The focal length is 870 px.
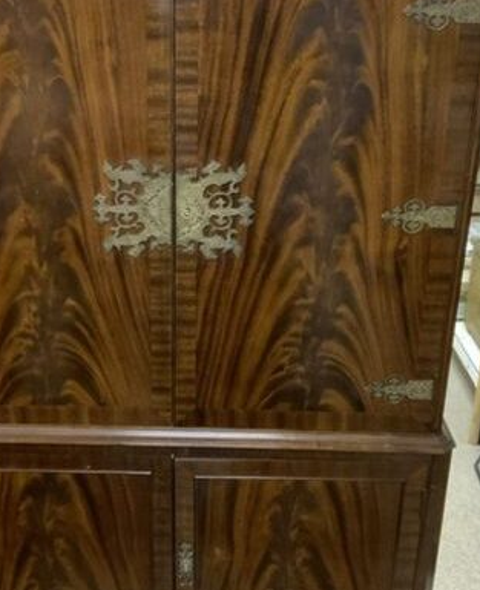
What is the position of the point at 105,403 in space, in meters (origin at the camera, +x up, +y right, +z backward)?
(-0.16, -0.20, -1.27)

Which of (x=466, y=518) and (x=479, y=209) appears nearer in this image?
(x=466, y=518)

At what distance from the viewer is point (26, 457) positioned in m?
1.29

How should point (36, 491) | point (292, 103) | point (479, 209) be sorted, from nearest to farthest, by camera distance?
point (292, 103), point (36, 491), point (479, 209)

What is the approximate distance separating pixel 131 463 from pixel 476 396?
1.44 metres

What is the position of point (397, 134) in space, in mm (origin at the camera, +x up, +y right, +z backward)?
(207, 202, -1126)

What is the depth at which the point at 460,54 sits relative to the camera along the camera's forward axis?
1086 millimetres

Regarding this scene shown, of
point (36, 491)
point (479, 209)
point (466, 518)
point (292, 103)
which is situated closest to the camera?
point (292, 103)

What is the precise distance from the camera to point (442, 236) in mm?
1185

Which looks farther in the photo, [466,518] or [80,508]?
[466,518]

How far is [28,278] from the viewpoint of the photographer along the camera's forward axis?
3.90ft

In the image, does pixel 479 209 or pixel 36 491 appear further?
pixel 479 209

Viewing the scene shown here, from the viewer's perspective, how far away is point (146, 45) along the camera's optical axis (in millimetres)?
1069

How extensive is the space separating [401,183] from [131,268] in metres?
0.38

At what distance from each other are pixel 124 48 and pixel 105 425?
55 cm

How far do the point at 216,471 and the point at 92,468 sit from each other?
0.19 metres

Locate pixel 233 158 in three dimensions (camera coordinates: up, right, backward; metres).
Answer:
(0.18, -0.01, -1.13)

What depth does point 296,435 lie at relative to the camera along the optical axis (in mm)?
1292

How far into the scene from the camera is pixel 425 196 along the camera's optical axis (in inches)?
45.7

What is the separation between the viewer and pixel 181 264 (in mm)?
1180

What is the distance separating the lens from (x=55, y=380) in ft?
4.11

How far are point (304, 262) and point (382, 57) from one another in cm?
29

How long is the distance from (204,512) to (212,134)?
59 cm
